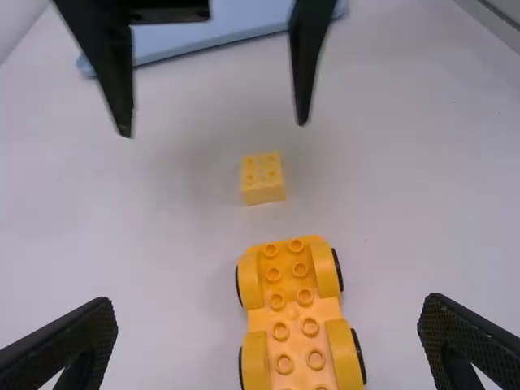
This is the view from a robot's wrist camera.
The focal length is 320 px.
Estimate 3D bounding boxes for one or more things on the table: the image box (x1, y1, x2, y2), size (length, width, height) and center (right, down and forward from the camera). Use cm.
- yellow toy block: [240, 151, 286, 206], [3.4, 3.2, 2.2], [0.3, -1.2, 24.8] cm

